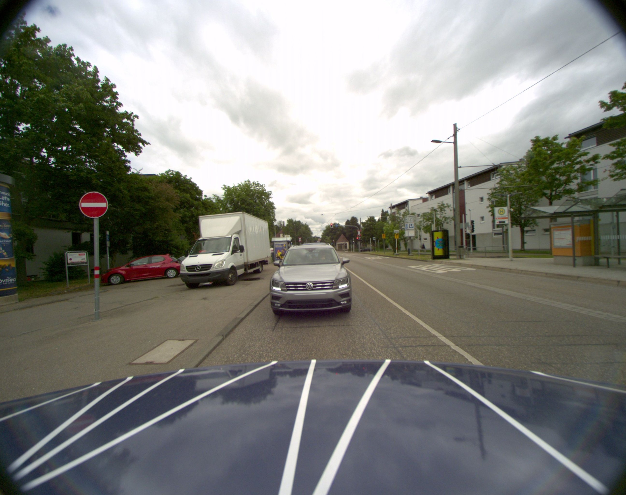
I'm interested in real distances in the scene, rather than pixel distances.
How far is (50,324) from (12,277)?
153 inches

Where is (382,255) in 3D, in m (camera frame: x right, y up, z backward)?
(9.18, -0.78, -29.63)

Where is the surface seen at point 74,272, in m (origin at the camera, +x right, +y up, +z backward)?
(-15.18, -1.44, -13.90)

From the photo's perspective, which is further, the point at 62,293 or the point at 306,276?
the point at 62,293

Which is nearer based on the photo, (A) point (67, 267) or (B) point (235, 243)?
(B) point (235, 243)

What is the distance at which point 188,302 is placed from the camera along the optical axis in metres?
7.09

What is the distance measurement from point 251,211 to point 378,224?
3376cm

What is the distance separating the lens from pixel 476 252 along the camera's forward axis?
2777 cm

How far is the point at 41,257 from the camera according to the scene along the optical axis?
591 inches

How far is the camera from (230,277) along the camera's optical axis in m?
9.35

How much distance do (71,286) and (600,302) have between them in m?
21.8

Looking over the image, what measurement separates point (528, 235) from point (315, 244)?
2735 cm

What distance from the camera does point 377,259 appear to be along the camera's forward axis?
2517 centimetres

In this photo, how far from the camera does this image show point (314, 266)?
6.71 meters

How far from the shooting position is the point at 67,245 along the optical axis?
1684 centimetres

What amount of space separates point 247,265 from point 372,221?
56419 mm

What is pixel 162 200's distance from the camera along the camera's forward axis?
15.3 m

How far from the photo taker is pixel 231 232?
10.3 meters

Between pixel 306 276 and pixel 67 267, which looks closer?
pixel 306 276

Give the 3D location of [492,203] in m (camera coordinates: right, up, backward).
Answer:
(23.48, 6.11, -28.96)

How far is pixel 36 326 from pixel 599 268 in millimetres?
18988

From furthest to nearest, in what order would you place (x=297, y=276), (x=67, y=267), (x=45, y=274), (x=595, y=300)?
(x=45, y=274)
(x=67, y=267)
(x=595, y=300)
(x=297, y=276)

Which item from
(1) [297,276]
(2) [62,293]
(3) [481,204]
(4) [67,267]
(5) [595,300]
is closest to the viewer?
(1) [297,276]
